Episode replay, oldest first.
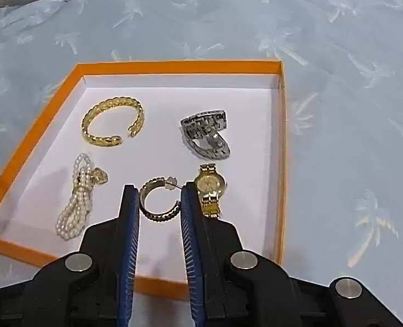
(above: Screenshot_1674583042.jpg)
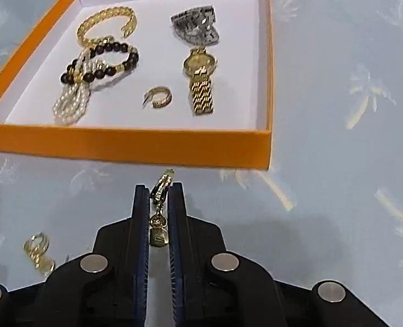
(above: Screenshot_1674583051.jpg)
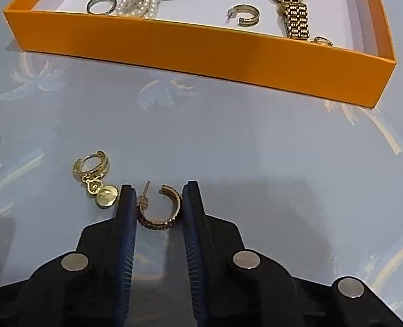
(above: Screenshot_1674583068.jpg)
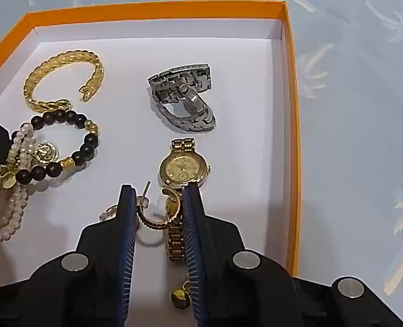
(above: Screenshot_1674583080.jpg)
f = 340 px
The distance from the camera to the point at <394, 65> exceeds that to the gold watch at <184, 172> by 33 mm.
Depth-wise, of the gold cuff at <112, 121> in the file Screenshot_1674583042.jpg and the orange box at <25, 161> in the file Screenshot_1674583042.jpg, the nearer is the orange box.
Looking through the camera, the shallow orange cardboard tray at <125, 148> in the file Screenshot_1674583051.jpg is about 188 mm away.
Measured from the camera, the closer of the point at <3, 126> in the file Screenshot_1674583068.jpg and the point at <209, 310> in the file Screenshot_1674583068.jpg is the point at <209, 310> in the file Screenshot_1674583068.jpg.
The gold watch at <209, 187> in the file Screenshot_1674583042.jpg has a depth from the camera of 241 mm.
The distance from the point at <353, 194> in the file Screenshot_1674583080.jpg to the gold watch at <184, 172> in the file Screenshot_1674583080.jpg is 84 mm.
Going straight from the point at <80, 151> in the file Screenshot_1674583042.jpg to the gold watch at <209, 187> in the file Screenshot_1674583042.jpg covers 123 mm.
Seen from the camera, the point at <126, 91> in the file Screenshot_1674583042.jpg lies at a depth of 331 mm.
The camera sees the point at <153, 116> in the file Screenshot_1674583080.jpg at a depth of 196 mm.
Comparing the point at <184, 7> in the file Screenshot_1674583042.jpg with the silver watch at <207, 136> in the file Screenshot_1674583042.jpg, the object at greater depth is the point at <184, 7> in the file Screenshot_1674583042.jpg.
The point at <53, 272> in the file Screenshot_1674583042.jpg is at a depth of 76 mm.
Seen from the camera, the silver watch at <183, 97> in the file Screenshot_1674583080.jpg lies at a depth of 190 mm.
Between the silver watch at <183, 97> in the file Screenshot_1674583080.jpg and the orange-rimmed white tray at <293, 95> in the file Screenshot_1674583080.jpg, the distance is 63 mm.
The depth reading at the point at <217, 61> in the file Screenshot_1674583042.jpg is 299 mm.
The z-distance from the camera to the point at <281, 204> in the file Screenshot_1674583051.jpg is 172 mm.
